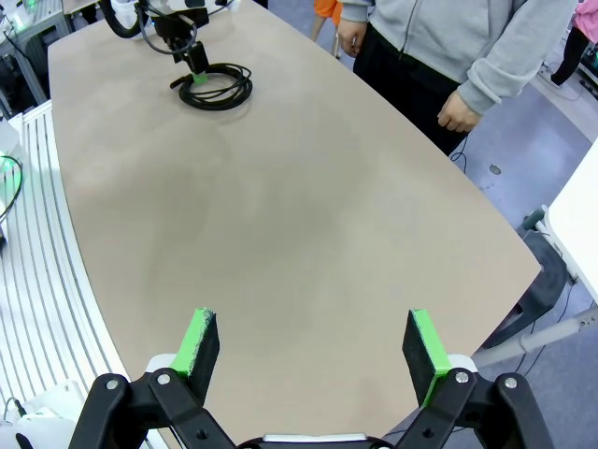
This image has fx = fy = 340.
distance camera to the surface at (x=353, y=239): 46.3 cm.
the surface at (x=576, y=261) vs the surface at (x=518, y=369) nearer camera: The surface at (x=576, y=261).
depth of the surface at (x=413, y=17): 62.3 cm.
